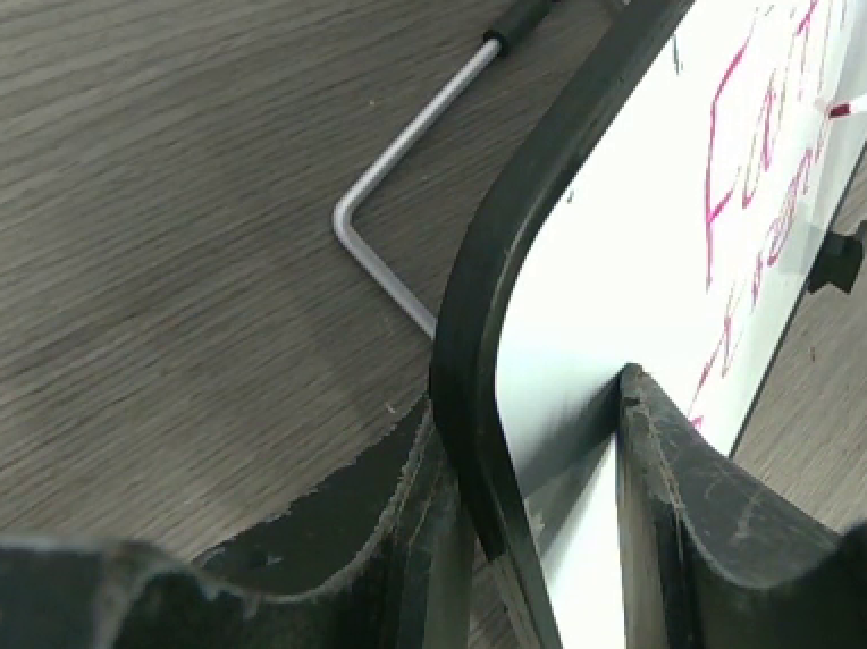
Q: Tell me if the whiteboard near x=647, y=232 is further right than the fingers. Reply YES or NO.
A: YES.
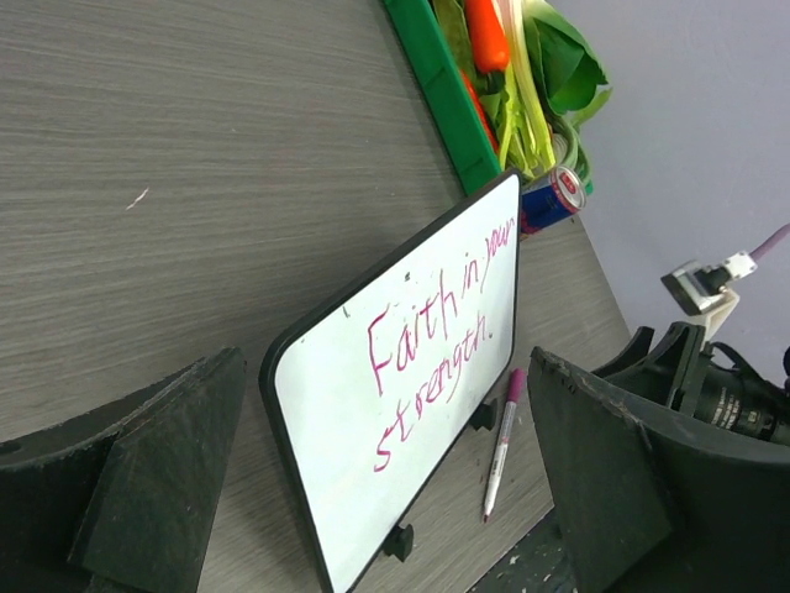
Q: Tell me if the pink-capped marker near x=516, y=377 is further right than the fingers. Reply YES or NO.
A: YES.
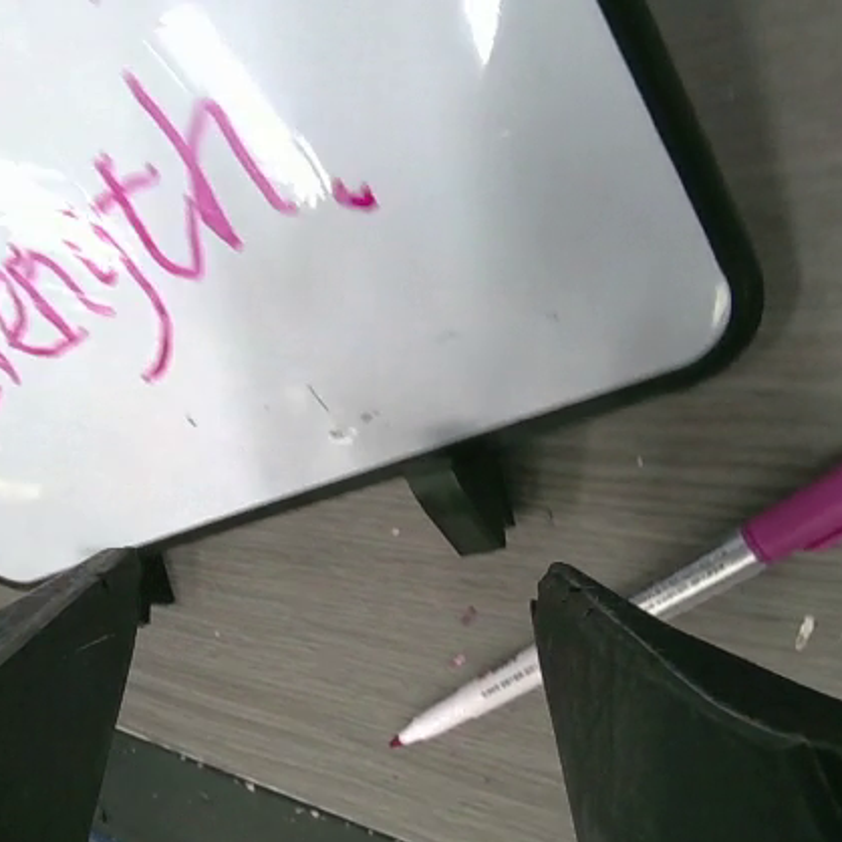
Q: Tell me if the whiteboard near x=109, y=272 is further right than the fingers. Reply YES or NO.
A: NO.
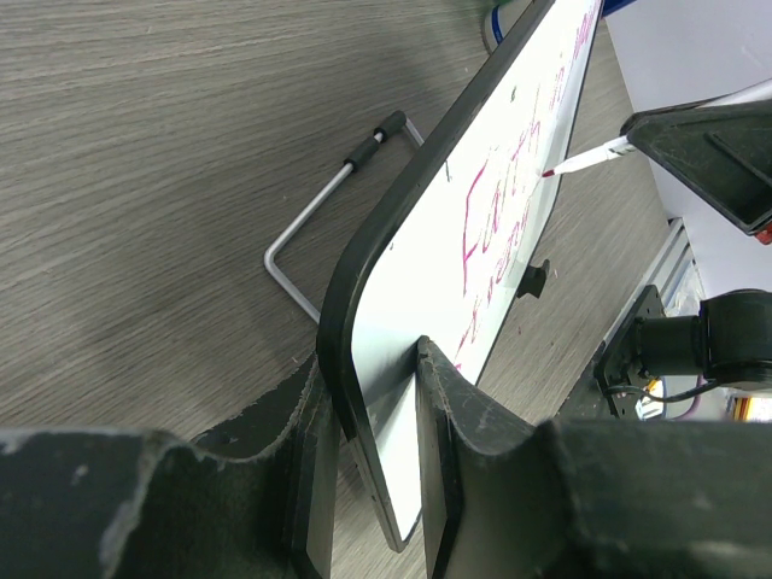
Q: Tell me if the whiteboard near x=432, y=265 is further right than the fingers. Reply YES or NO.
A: YES.
